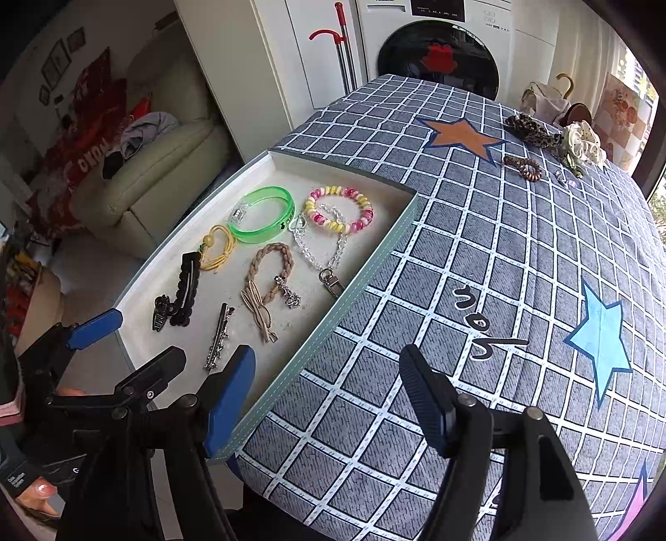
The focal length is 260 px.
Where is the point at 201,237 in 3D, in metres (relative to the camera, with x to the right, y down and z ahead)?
(-0.152, -0.057, 0.283)

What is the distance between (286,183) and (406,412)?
0.916 ft

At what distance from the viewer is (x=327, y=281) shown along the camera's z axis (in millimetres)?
216

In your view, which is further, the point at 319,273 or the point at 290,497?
the point at 319,273

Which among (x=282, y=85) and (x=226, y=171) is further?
(x=226, y=171)

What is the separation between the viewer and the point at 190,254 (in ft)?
0.810

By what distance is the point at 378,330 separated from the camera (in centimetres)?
19.5

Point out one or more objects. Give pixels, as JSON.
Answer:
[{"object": "loose hair ties", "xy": [523, 167]}]

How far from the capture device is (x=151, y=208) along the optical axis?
2.527 ft

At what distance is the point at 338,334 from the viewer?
0.199 m

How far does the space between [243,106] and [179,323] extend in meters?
0.856

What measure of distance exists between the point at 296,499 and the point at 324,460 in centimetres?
4.1

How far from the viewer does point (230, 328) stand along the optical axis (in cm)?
21.4

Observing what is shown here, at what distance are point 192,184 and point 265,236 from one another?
0.986m

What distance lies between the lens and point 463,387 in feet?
0.522

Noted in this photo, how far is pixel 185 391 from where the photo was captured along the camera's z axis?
19.3 cm

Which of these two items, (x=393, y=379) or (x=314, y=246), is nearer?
(x=393, y=379)

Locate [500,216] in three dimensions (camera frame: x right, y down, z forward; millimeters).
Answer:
(190, -74, 225)
